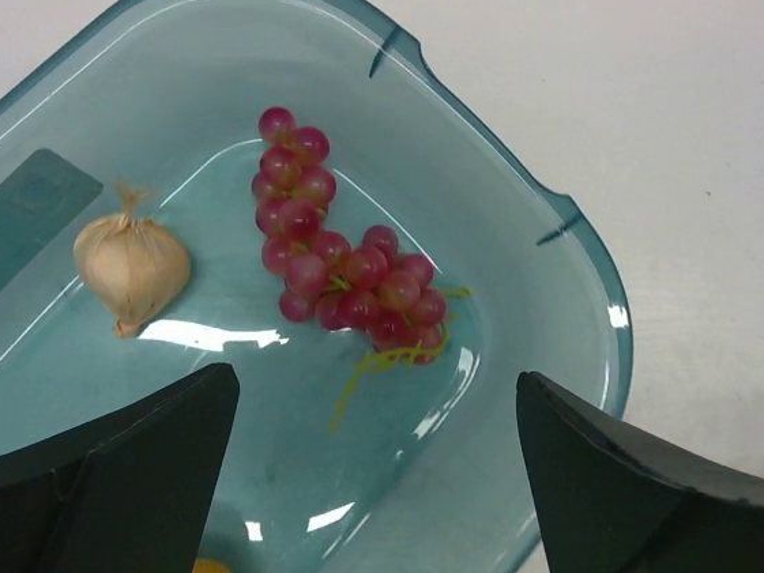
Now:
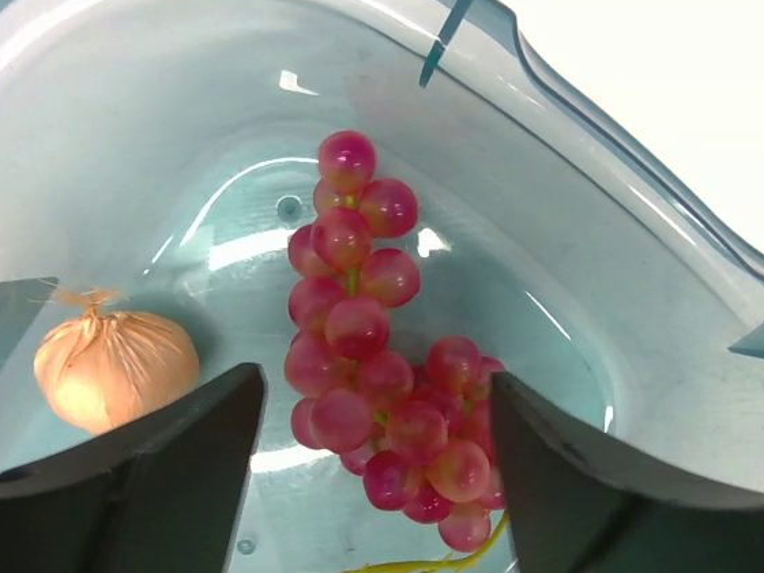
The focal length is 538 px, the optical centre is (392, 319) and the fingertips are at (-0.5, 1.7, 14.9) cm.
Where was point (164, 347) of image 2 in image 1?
[172, 245]
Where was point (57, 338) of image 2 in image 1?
[97, 225]
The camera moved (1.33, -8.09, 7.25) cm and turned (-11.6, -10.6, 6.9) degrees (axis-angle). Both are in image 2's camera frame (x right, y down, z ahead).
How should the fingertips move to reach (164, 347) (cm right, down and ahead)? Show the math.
Match in image 1: (172, 245)
Lens distortion: small
Without the rotation = (172, 245) rotated by (11.6, 10.6, -6.9) degrees = (261, 158)
Disparity in y = 158 - 347 = -189 px
Pixels from centre = 158 - 319 = -161 px
Depth = (focal length · move down - pixels from centre · move ahead) / disparity = (538 · (-8.09) - (-161) · 7.25) / (-189) = (-4352.42 - (-1167.25)) / (-189) = -3185.17 / (-189) = 16.9 cm
Right of the camera = (x - centre x) · depth / focal length = (164 - 392) · 16.9 / 538 = -7.2 cm
Down from the camera = (y - centre y) · depth / focal length = (347 - 319) · 16.9 / 538 = 0.9 cm
Offset = (right, down, depth) - fingertips = (-7.2, 0.9, 16.9) - (-0.5, 1.7, 14.9) = (-6.7, -0.8, 2.0) cm
Between the fingers? no
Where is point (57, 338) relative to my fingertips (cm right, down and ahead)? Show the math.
Match in image 1: (97, 225)
Lens distortion: small
Without the rotation = (97, 225) rotated by (11.6, 10.6, -6.9) degrees = (190, 150)
Disparity in y = 150 - 338 = -188 px
Pixels from centre = 150 - 319 = -169 px
Depth = (focal length · move down - pixels from centre · move ahead) / disparity = (538 · (-8.09) - (-169) · 7.25) / (-188) = (-4352.42 - (-1225.25)) / (-188) = -3127.17 / (-188) = 16.6 cm
Right of the camera ≈ -10.5 cm
Down from the camera ≈ 0.6 cm
Offset = (right, down, depth) - fingertips = (-10.5, 0.6, 16.6) - (-0.5, 1.7, 14.9) = (-10.0, -1.1, 1.7) cm
Between the fingers? no
